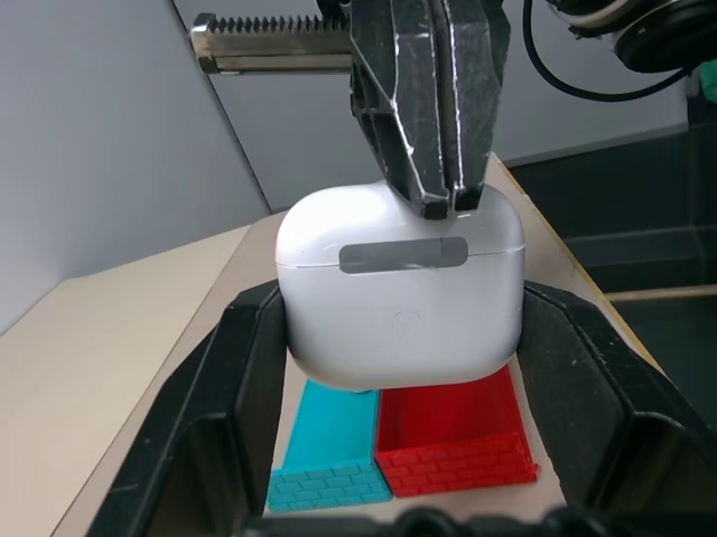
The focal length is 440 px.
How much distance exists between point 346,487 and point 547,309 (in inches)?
6.81

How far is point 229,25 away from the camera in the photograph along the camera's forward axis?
120mm

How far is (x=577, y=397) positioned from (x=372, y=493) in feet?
0.577

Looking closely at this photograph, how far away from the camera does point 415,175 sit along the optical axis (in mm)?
67

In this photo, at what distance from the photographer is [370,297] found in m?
0.089

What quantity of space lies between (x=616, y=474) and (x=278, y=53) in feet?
0.410

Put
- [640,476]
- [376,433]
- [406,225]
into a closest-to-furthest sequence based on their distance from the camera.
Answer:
[640,476] < [406,225] < [376,433]

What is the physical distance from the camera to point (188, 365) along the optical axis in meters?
0.067

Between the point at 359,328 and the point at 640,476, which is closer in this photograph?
the point at 640,476

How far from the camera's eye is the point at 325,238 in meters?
0.087

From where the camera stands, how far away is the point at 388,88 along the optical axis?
0.072 meters

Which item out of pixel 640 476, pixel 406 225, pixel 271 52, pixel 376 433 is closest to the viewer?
pixel 640 476

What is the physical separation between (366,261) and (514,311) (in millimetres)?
32

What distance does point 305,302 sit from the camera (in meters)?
0.089

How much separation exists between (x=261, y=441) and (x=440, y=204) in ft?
0.156

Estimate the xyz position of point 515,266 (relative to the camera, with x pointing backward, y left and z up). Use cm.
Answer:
(-8.7, -3.1, 0.1)

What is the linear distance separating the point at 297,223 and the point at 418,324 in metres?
0.032

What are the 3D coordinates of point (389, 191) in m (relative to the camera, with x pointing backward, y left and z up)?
(-0.089, -0.006, 0.016)

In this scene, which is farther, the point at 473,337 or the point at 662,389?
the point at 473,337

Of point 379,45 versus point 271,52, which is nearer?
point 379,45

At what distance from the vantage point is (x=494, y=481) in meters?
0.207

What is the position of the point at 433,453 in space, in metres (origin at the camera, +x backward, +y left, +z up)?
(-0.201, -0.034, -0.084)

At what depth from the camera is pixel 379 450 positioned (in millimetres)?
225
